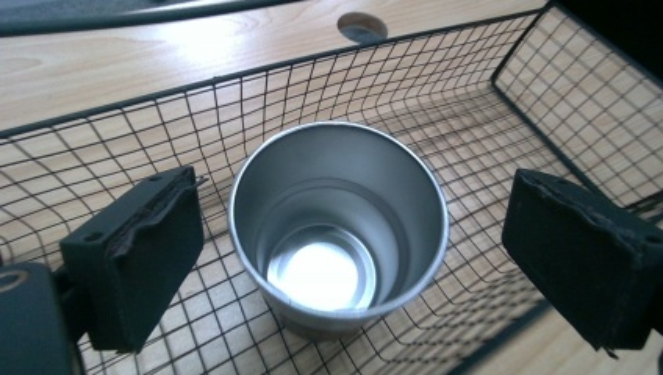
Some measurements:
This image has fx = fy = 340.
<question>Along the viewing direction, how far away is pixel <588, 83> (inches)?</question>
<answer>approx. 12.8 in</answer>
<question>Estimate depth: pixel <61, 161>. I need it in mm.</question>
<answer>approx. 206 mm</answer>
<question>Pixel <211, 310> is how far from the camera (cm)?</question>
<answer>approx. 17.5 cm</answer>
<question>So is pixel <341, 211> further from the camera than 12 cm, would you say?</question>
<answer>yes</answer>
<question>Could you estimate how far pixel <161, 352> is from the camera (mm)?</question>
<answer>approx. 162 mm</answer>
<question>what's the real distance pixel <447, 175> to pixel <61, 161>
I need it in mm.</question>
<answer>approx. 251 mm</answer>
